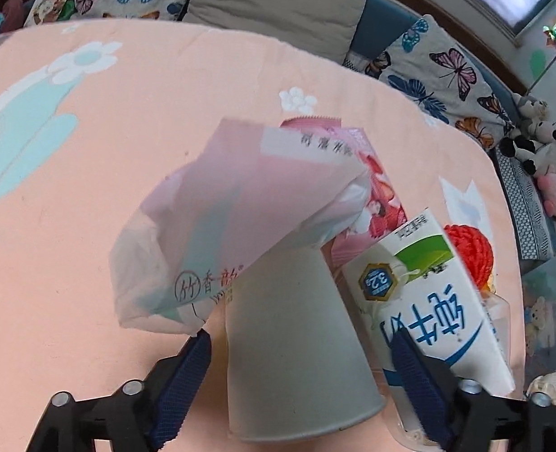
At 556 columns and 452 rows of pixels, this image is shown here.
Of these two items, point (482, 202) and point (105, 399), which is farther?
point (482, 202)

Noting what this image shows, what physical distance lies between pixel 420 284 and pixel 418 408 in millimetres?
67

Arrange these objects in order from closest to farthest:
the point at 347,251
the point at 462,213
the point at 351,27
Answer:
the point at 347,251 < the point at 462,213 < the point at 351,27

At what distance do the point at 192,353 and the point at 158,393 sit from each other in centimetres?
2.3

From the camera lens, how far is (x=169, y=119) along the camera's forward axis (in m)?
0.20

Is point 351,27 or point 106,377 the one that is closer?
point 106,377

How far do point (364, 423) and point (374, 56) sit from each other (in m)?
1.07

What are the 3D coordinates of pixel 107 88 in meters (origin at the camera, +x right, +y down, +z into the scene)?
(-0.162, -0.135, 0.203)

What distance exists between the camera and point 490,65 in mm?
908

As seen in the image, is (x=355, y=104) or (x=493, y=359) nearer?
(x=493, y=359)

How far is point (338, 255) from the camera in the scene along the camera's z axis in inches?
6.46

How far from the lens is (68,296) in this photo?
126mm

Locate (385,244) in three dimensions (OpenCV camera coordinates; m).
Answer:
(0.059, 0.009, 0.145)

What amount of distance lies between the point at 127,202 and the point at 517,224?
1110 millimetres

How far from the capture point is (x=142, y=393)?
0.07 meters

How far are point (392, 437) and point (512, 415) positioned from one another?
0.13 meters

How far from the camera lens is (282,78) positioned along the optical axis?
0.27 meters

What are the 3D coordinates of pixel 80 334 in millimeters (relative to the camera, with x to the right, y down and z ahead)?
(-115, 56, 119)

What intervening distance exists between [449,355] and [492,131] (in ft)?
3.77

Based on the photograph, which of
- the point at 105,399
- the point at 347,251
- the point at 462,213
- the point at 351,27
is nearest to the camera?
the point at 105,399

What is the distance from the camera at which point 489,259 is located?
0.16 m

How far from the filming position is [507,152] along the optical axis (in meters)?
0.85

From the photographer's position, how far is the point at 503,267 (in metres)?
0.26
